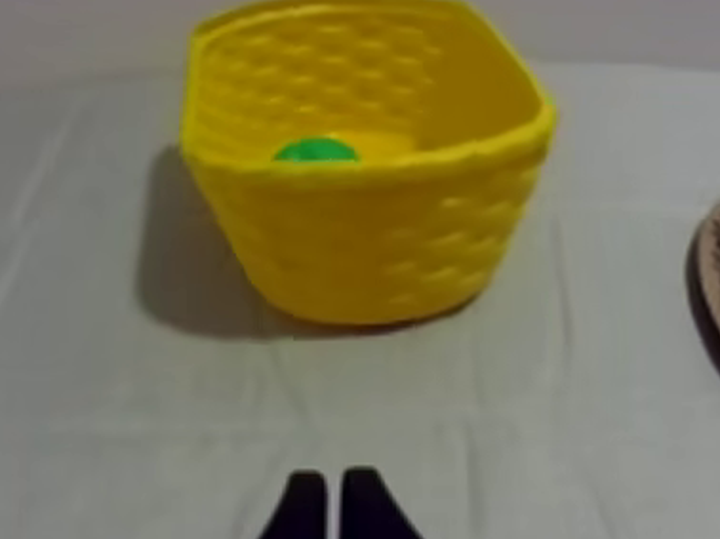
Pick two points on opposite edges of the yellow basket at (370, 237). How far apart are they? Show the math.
Actual span ~ 17.1 cm
Edges: (187, 158), (543, 158)
Span in the image = 543 - 187 = 356 px
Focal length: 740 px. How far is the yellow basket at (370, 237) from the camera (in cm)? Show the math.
Depth = focal length * actual span / span in the image = 740 * 17.1 / 356 = 35.5 cm
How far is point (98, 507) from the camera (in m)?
0.328
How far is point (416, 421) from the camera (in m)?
0.359
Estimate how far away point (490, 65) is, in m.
0.427
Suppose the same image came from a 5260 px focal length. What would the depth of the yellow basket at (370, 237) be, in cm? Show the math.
Depth = focal length * actual span / span in the image = 5260 * 17.1 / 356 = 252.7 cm
